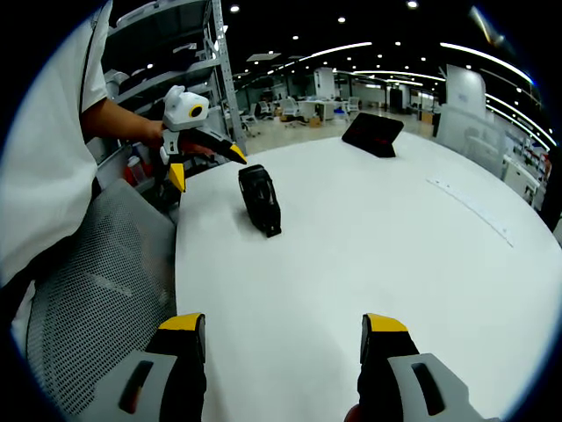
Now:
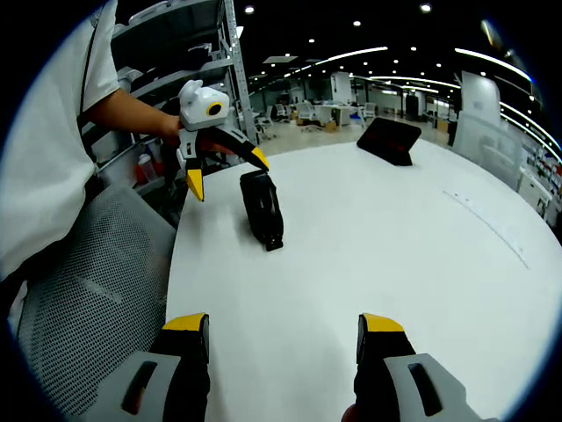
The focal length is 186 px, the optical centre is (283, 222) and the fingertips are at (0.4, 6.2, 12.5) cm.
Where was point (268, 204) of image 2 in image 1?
[267, 195]
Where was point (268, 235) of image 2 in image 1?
[267, 223]
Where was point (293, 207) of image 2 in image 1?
[287, 202]
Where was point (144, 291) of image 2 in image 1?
[150, 286]
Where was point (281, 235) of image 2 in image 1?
[279, 224]
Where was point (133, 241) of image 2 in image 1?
[136, 237]
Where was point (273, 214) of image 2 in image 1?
[271, 204]
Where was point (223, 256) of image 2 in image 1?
[225, 247]
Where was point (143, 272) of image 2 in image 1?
[148, 268]
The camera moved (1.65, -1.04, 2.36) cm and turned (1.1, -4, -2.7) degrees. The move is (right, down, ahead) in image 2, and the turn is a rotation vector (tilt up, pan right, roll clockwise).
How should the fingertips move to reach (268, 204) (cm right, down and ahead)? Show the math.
Match in image 1: (267, 195)
Lens distortion: small
Corrected for the turn = (267, 195) rotated by (-1.1, 4, 2.7) degrees = (281, 198)
Disparity in x = 281 - 268 = 13 px
Pixels from centre = 281 - 283 = -2 px
Depth = (focal length * move right - pixels from centre * move ahead) / disparity = (186 * 1.65 - (-2) * 2.36) / 13 = (306.9 - (-4.72)) / 13 = 311.62 / 13 = 24.0 cm
Right of the camera = (x - centre x) * depth / focal length = (268 - 283) * 24.0 / 186 = -1.9 cm
Down from the camera = (y - centre y) * depth / focal length = (204 - 222) * 24.0 / 186 = -2.3 cm
Offset = (right, down, depth) - fingertips = (-1.9, -2.3, 24.0) - (0.4, 6.2, 12.5) = (-2.3, -8.5, 11.5) cm
If I closed now, would that point be between the fingertips? no
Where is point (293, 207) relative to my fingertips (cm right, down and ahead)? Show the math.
Match in image 1: (287, 202)
Lens distortion: small
Corrected for the turn = (287, 202) rotated by (-1.1, 4, 2.7) degrees = (301, 206)
Disparity in x = 301 - 293 = 8 px, too small to triangulate
Estimated depth: about 32.3 cm
Right of the camera = (x - centre x) * depth / focal length = (293 - 283) * 32.3 / 186 = 1.7 cm
Down from the camera = (y - centre y) * depth / focal length = (207 - 222) * 32.3 / 186 = -2.6 cm
Offset = (right, down, depth) - fingertips = (1.7, -2.6, 32.3) - (0.4, 6.2, 12.5) = (1.3, -8.8, 19.8) cm
If I closed now, would that point be between the fingertips? no
